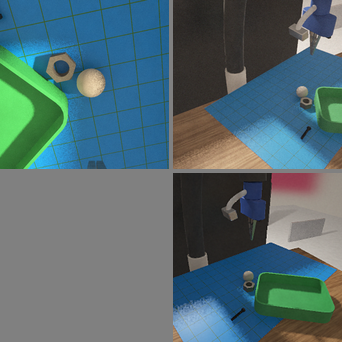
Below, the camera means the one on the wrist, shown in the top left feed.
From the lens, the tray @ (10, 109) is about 28.3 cm away.
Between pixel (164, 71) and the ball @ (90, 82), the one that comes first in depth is the ball @ (90, 82).
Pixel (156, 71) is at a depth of 28.3 cm.
